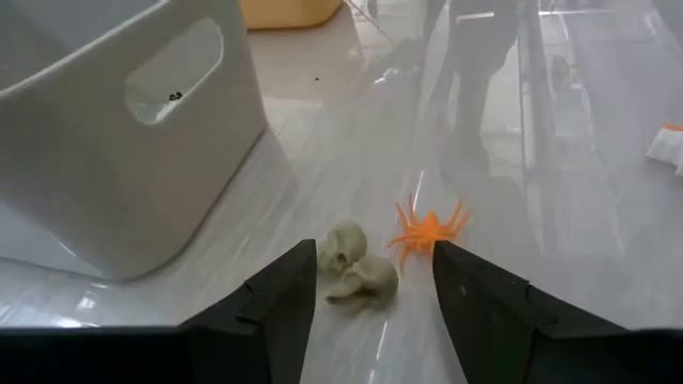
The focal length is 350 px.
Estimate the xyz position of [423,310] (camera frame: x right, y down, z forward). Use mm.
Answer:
(25, 37, 111)

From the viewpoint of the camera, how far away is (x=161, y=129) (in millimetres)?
122

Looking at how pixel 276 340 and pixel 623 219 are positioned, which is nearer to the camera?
pixel 276 340

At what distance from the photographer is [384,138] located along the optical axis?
175 mm

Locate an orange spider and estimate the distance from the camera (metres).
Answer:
(429, 226), 0.132 metres

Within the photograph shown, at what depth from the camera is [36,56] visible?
22.7 cm

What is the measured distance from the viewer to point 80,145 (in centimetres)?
9.6

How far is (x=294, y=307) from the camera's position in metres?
0.076

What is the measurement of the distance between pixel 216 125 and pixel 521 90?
0.158 m

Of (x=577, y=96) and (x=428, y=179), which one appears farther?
(x=577, y=96)

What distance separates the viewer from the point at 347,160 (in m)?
0.168

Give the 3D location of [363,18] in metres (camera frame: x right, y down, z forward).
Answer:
(0.016, -0.150, 0.293)

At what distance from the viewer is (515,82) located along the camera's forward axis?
191 millimetres

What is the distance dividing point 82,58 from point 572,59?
0.765 ft

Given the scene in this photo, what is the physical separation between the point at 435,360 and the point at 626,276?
0.220 ft

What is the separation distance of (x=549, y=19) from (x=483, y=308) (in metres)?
0.247

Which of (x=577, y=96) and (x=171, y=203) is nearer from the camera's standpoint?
(x=171, y=203)

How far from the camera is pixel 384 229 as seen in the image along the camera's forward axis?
13.6cm
